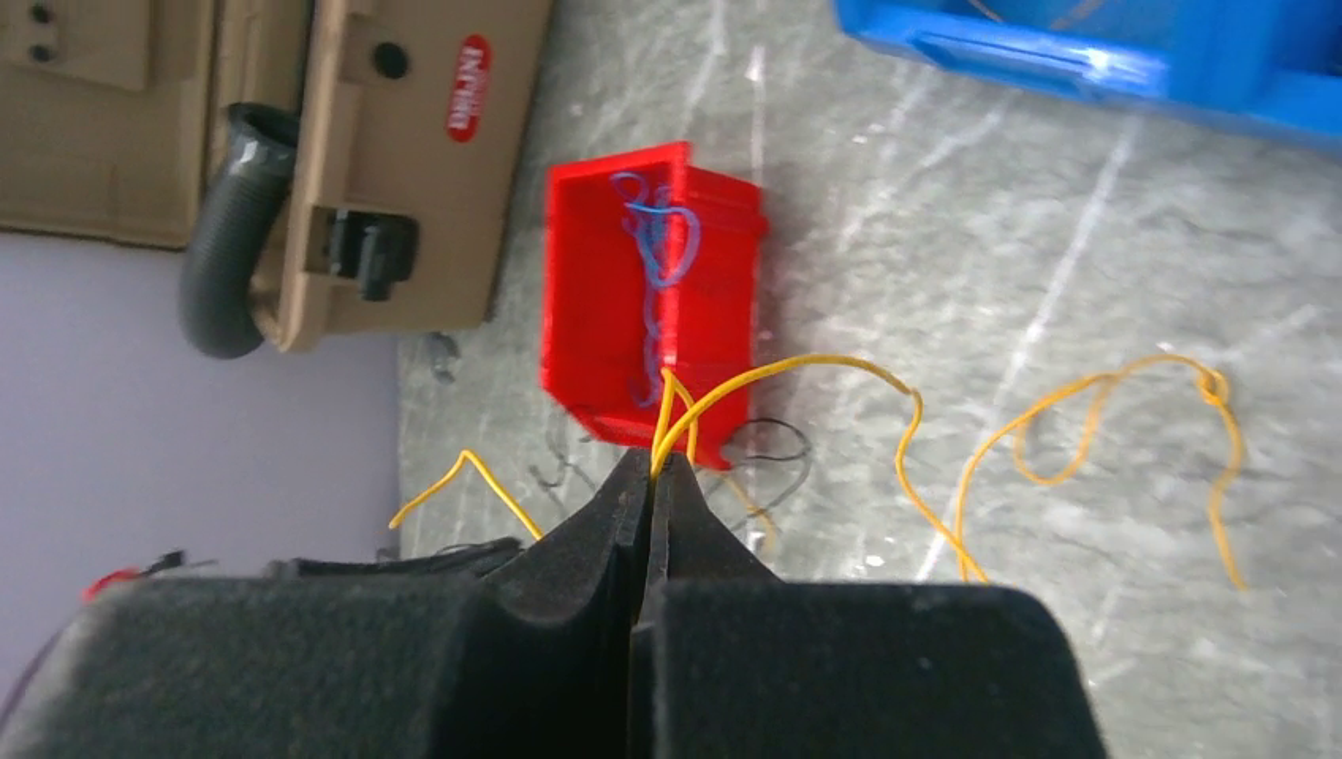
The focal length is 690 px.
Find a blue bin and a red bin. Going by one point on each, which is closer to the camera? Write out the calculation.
Blue bin: pixel (1222, 62), depth: about 20.6 cm
Red bin: pixel (594, 331), depth: about 45.9 cm
Depths: 20.6 < 45.9
Closer: blue bin
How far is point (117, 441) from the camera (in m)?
0.628
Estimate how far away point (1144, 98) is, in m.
0.236
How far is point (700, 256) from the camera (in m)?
0.371
